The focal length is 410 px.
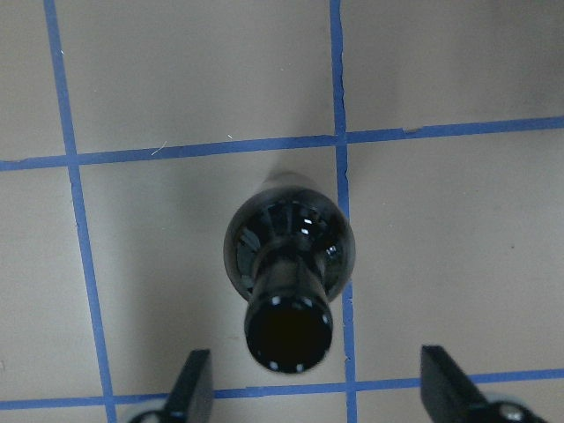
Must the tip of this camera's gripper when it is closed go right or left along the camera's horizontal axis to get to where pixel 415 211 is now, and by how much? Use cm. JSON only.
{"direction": "right", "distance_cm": 10.5}

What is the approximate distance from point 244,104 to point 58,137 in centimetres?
16.9

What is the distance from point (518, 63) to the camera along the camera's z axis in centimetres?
34.4

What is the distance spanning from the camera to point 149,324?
1.282ft

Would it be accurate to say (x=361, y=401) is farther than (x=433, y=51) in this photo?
Yes

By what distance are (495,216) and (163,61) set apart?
0.32 meters

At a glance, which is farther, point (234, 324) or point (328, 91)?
point (234, 324)

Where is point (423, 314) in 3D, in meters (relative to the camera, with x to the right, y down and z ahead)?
(0.128, 0.099, 0.383)

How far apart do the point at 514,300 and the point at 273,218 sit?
0.29 m

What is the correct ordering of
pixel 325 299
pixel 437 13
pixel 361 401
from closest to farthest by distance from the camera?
pixel 325 299 → pixel 437 13 → pixel 361 401

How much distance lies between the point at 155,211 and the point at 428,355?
29.0 centimetres

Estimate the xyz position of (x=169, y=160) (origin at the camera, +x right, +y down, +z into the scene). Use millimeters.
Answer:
(-105, -43, 364)

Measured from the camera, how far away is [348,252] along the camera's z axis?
21.7 cm

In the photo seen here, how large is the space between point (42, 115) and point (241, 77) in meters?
0.18

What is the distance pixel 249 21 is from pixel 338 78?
0.291 feet

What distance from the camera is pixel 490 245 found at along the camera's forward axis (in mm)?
371

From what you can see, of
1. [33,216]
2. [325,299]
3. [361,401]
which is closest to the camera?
[325,299]

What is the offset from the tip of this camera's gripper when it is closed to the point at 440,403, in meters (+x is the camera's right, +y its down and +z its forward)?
(0.039, 0.003, -0.028)

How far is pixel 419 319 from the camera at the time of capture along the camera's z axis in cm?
38.4

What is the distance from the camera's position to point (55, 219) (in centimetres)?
37.5

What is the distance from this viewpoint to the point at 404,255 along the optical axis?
14.72 inches

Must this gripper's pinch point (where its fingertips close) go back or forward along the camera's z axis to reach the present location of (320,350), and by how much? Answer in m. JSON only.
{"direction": "back", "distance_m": 0.032}

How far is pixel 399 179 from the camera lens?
0.36m

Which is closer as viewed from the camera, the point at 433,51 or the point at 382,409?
the point at 433,51

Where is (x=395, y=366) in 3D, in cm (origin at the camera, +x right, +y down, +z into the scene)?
(10.4, 15.2, 39.3)

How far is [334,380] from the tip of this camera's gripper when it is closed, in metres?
0.26

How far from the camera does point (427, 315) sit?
0.38 metres
